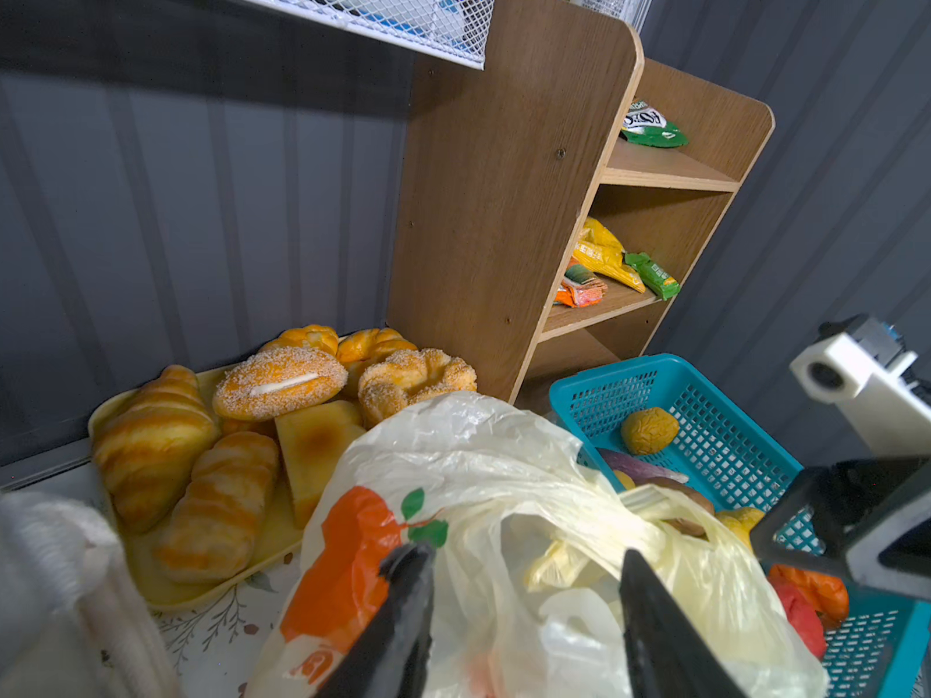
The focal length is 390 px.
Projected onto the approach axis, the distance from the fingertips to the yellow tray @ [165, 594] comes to 11.9 cm.
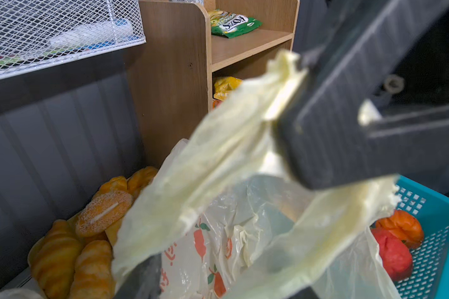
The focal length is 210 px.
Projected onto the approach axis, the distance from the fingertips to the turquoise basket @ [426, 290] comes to 10.4 cm.
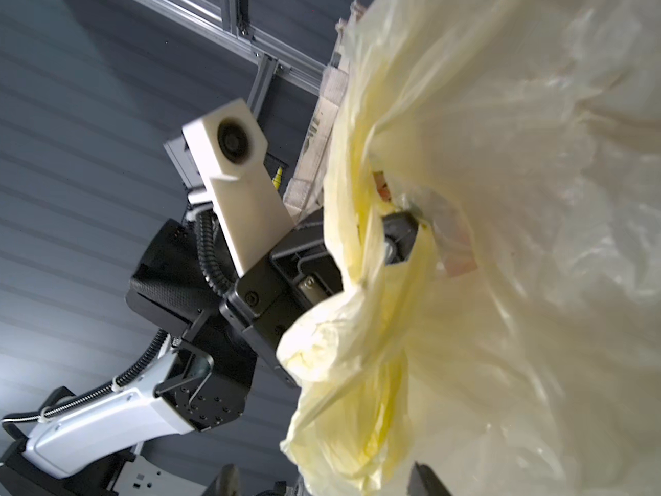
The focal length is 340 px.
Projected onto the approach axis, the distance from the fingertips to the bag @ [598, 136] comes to 3.4 cm.
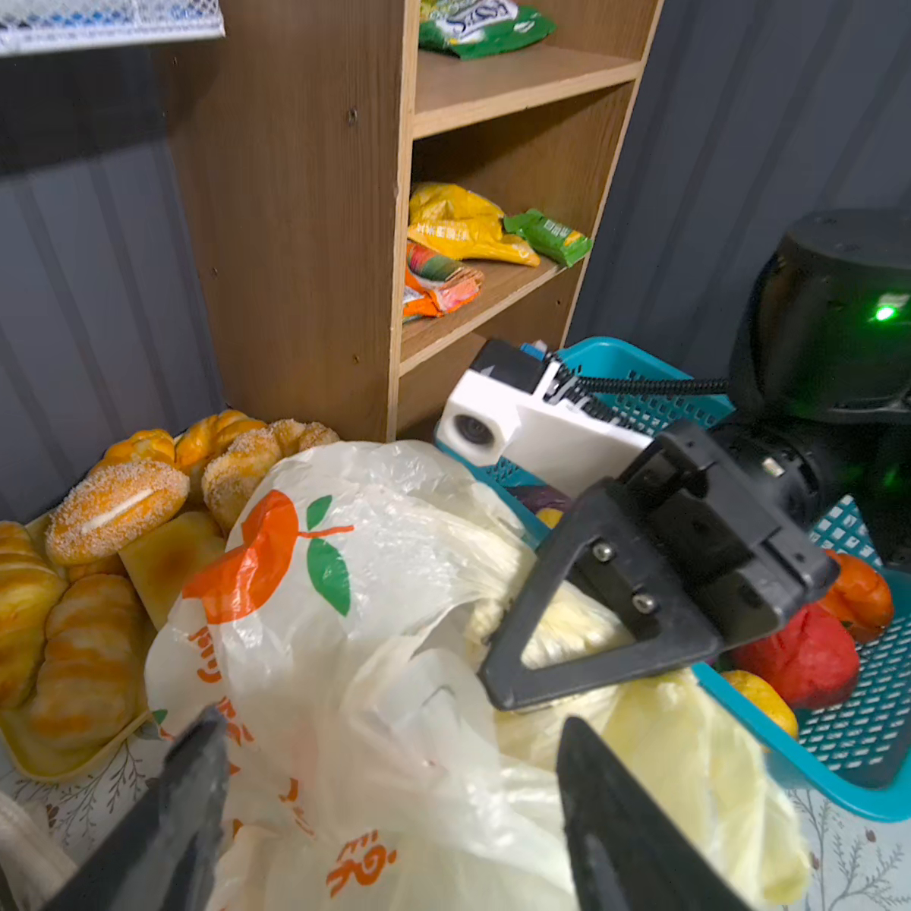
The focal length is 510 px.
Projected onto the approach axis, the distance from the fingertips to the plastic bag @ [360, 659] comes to 5.6 cm.
